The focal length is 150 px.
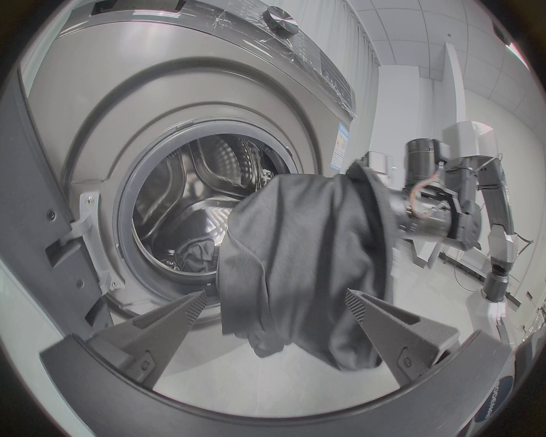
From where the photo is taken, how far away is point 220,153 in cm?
44.7

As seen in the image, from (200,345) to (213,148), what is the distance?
54.9cm

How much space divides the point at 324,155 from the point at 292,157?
0.099 metres

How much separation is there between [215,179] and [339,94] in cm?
41.1

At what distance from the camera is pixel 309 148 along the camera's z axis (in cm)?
26.7

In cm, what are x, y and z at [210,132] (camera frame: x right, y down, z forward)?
(-7.2, -9.9, 14.8)

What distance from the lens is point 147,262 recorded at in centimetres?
19.5

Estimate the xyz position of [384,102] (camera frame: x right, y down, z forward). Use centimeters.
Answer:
(181.6, -188.6, 164.7)

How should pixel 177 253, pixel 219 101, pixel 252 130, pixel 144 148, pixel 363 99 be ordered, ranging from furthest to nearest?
pixel 363 99 > pixel 177 253 > pixel 252 130 > pixel 219 101 > pixel 144 148

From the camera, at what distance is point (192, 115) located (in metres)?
0.132

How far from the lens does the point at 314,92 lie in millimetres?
207

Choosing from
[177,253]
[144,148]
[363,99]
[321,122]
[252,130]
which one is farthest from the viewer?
[363,99]

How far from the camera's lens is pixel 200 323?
0.804 ft

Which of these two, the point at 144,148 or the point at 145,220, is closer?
the point at 144,148

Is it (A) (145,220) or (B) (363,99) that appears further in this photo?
(B) (363,99)

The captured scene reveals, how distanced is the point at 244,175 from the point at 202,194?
17.8 cm

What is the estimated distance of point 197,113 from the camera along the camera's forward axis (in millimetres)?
135

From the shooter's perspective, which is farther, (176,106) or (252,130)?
(252,130)

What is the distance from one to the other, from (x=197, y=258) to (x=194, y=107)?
35.1 cm

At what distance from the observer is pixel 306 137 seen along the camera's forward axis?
252 millimetres

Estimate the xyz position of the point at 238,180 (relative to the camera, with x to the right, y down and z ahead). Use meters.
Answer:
(-0.130, -0.140, 0.531)

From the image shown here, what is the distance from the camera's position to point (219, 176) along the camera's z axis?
1.510ft

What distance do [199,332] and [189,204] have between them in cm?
35.4
